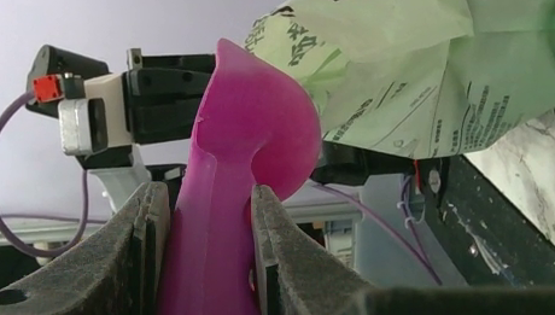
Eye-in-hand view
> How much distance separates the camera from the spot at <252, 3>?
0.874 metres
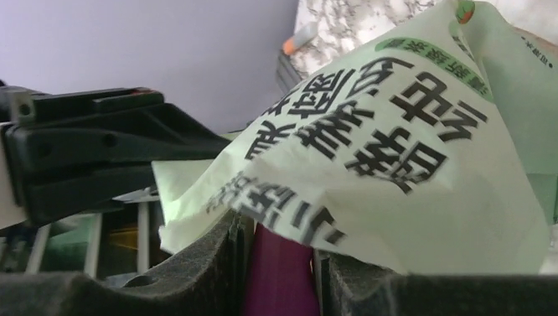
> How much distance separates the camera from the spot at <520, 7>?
0.243 metres
